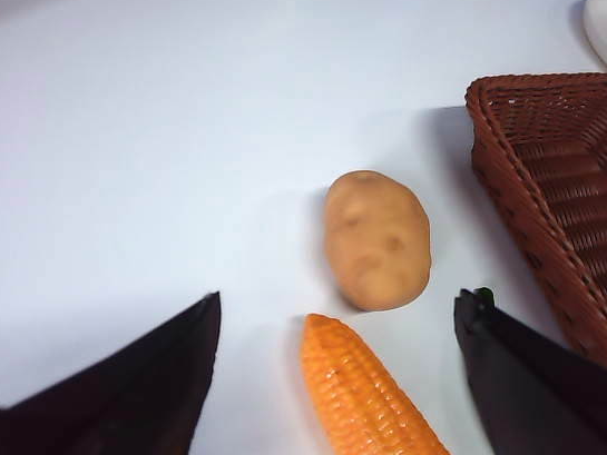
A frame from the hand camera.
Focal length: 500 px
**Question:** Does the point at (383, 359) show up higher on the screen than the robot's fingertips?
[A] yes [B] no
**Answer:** B

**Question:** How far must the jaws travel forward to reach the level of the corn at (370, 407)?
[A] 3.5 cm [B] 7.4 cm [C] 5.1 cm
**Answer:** B

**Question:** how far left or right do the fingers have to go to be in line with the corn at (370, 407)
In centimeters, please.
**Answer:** Right: 1.5 cm.

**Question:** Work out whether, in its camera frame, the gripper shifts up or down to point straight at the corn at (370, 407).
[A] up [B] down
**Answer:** B

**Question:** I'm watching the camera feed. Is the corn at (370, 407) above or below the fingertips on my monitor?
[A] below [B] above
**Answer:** A

